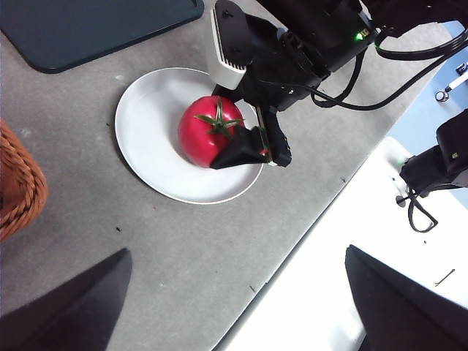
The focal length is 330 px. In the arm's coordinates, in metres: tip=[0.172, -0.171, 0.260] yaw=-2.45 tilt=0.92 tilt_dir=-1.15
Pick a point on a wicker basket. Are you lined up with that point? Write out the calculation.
Wicker basket: pixel (23, 186)
Spot straight below the gripper: (156, 322)
Offset right in the image ≈ -0.125 m
Offset up in the image ≈ 0.091 m
Image right, in the arm's axes = (cos(yaw), sin(yaw)) = (cos(-2.45), sin(-2.45)) = (-0.770, -0.638)
Image up, in the arm's axes = (-sin(yaw), cos(yaw)) = (0.638, -0.770)
Move = offset right × image right + offset up × image up = -0.125 × (-0.770, -0.638) + 0.091 × (0.638, -0.770) = (0.154, 0.010) m
Target = tip + move = (0.172, -0.171) + (0.154, 0.010) = (0.326, -0.161) m
Length of the move = √(0.154² + 0.010²) = 0.154 m
Lined up (within 0.02 m)? 0.154 ≥ 0.02, so no
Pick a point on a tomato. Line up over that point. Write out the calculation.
Tomato: pixel (207, 123)
Spot straight below the gripper: (156, 322)
Offset right in the image ≈ 0.021 m
Offset up in the image ≈ 0.190 m
Image right, in the arm's axes = (cos(yaw), sin(yaw)) = (cos(-2.45), sin(-2.45)) = (-0.770, -0.638)
Image up, in the arm's axes = (-sin(yaw), cos(yaw)) = (0.638, -0.770)
Move = offset right × image right + offset up × image up = 0.021 × (-0.770, -0.638) + 0.190 × (0.638, -0.770) = (0.105, -0.160) m
Target = tip + move = (0.172, -0.171) + (0.105, -0.160) = (0.277, -0.331) m
Length of the move = √(0.105² + (-0.160)²) = 0.191 m
Lined up already (within 0.02 m)? 0.191 ≥ 0.02, so no
